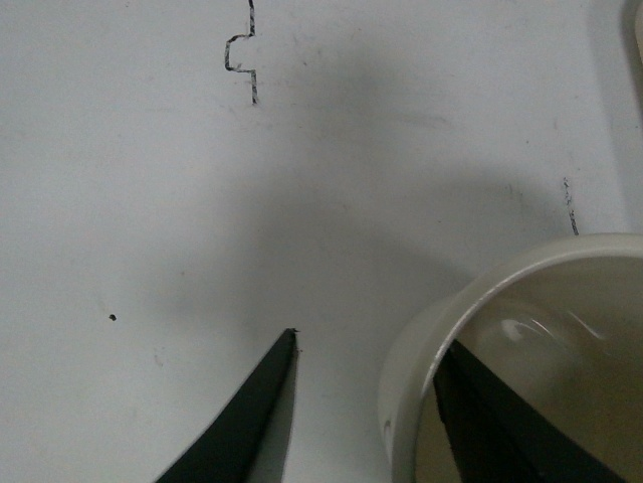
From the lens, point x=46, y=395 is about 162 mm away.
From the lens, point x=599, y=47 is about 186 mm away.
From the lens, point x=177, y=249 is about 173 mm away.
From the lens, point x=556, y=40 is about 188 mm away.
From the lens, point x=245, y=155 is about 181 mm away.
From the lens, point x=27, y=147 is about 186 mm away.
